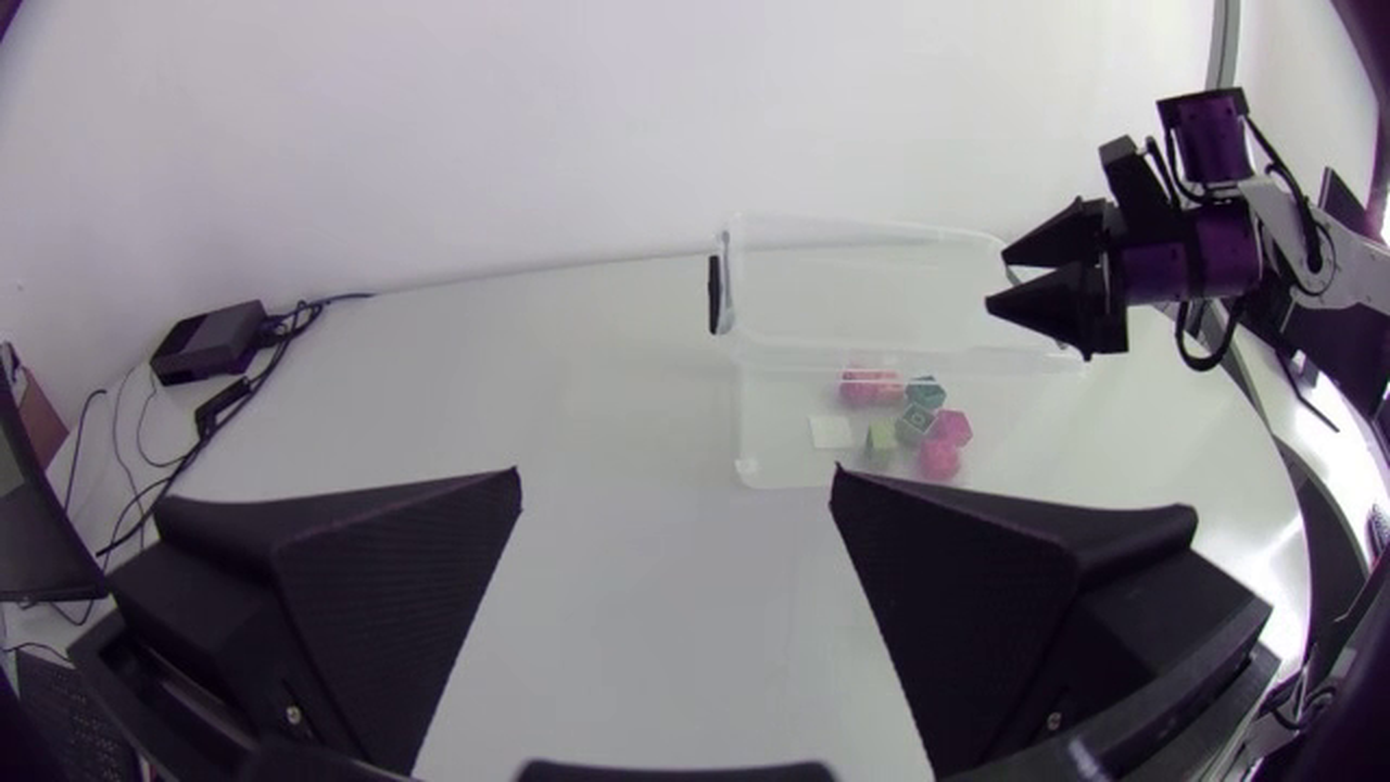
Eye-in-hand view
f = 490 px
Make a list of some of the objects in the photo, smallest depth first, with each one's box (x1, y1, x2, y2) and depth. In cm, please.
clear plastic container: [717, 215, 1082, 489], 27.2 cm
green block: [906, 376, 947, 411], 30.1 cm
pink block: [838, 369, 906, 406], 30.3 cm
green block: [895, 404, 934, 447], 33.0 cm
pink block: [927, 408, 973, 447], 33.1 cm
green block: [864, 419, 897, 461], 35.3 cm
pink block: [919, 439, 960, 482], 36.6 cm

